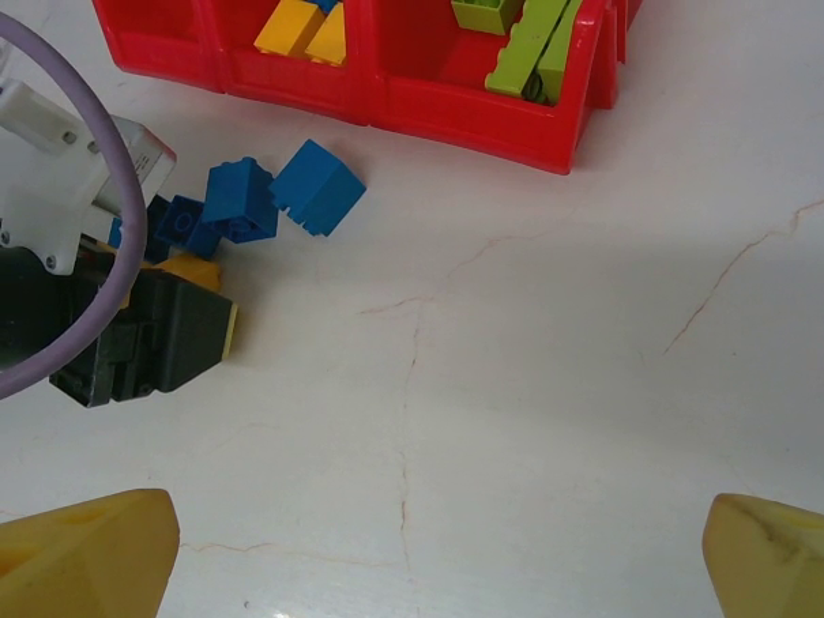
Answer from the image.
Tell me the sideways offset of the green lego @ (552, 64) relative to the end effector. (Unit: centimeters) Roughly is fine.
About 6cm to the right.
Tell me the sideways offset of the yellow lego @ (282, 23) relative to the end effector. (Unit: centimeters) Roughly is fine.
About 10cm to the left.
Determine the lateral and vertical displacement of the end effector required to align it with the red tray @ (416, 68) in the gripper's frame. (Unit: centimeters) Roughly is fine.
It's 1cm to the left and 7cm up in the gripper's frame.
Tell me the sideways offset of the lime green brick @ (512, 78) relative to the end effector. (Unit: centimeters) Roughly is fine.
About 4cm to the right.
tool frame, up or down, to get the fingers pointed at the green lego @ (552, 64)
The gripper should go up.
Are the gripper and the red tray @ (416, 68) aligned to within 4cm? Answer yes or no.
No.
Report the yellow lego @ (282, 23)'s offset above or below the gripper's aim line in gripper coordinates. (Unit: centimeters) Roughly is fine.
Move the gripper 9cm up.
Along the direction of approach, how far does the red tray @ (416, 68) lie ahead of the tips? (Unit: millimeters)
Estimated 266mm.
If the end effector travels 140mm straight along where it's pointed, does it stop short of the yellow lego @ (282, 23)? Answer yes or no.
Yes.
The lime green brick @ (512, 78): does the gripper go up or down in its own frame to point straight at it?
Shift up.
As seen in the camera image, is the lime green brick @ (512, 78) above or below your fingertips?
In the camera image, the lime green brick @ (512, 78) is above the fingertips.
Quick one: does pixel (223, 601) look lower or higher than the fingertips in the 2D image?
In the 2D image, pixel (223, 601) appears lower than the fingertips.
